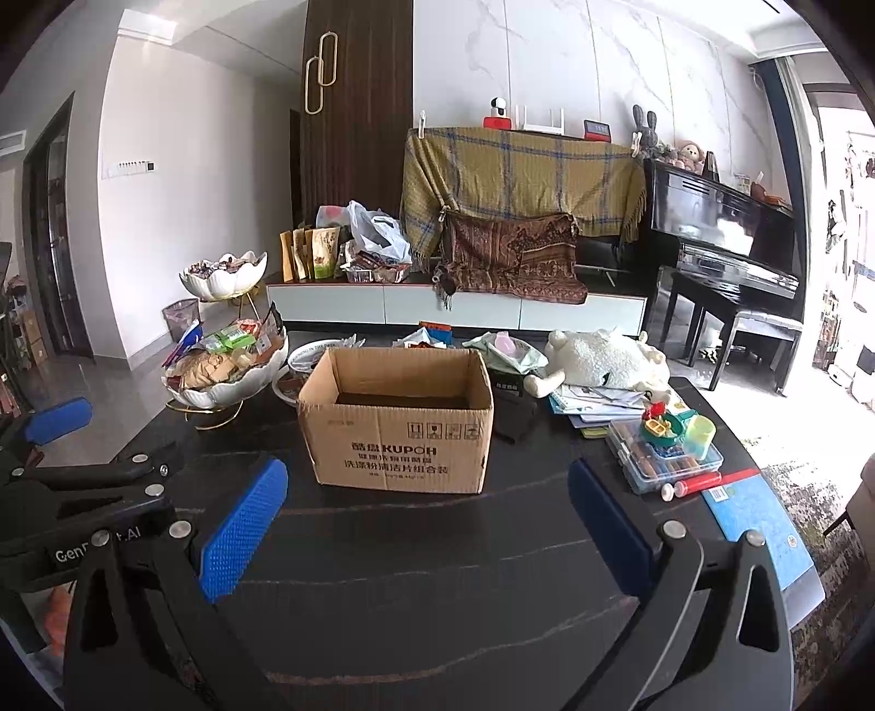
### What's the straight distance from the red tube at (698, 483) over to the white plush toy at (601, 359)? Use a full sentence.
The direct distance between the red tube and the white plush toy at (601, 359) works out to 29.9 cm.

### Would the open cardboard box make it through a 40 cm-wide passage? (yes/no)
yes

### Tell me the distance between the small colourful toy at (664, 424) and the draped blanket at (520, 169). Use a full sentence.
From the small colourful toy at (664, 424) to the draped blanket it is 142.6 cm.

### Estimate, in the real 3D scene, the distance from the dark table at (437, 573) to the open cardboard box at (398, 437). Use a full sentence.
Taking depth into account, the dark table and the open cardboard box are 17.2 cm apart.

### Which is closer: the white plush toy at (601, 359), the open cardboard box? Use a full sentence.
From the camera's viewpoint, the closer of the white plush toy at (601, 359) and the open cardboard box is the open cardboard box.

